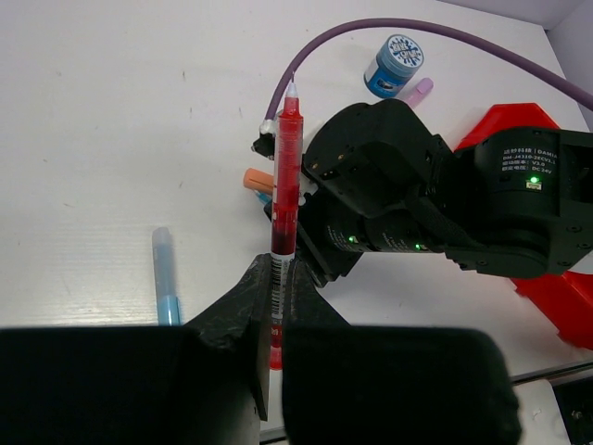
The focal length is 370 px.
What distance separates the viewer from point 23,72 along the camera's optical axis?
40.8 cm

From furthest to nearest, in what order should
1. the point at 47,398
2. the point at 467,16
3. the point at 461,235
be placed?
the point at 467,16 > the point at 461,235 > the point at 47,398

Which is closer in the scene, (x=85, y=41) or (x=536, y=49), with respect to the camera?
(x=85, y=41)

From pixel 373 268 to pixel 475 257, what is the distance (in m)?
0.26

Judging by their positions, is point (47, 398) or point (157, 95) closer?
point (47, 398)

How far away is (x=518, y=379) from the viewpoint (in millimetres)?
480

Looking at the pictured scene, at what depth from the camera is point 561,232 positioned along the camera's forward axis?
7.50 inches

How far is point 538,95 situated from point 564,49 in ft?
0.70

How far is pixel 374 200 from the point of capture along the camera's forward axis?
0.23m

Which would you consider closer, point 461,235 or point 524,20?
point 461,235

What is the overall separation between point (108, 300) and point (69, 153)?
0.17 metres

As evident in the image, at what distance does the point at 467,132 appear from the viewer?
615 millimetres

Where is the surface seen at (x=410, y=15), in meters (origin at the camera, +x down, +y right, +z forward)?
(-0.397, 0.214, 0.680)

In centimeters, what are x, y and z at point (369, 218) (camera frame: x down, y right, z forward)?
(-0.6, 5.4, 27.2)

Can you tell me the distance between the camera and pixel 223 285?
15.72 inches

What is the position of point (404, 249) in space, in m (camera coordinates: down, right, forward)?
(0.018, 0.079, 0.266)

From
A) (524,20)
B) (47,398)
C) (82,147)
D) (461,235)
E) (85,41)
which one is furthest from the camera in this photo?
(524,20)

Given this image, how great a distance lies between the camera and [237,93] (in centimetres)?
49.2

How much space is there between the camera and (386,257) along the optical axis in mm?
478

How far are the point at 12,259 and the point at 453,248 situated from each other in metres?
0.39

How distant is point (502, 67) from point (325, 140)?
2.218 ft

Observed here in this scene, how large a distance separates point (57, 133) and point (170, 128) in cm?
11.9

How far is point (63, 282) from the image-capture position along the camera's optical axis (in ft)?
1.15
